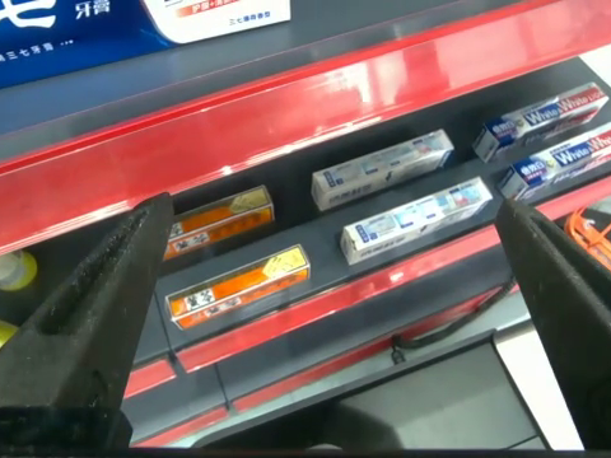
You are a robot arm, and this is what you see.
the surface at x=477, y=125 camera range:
70 cm
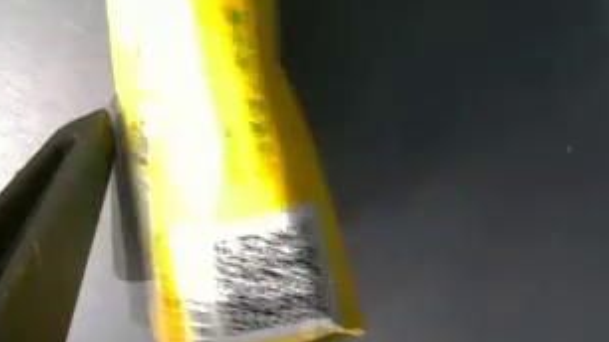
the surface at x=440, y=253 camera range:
15 cm
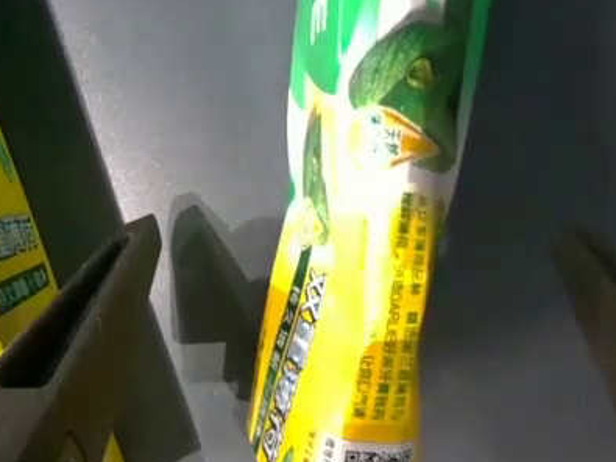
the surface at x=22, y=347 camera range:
8 cm
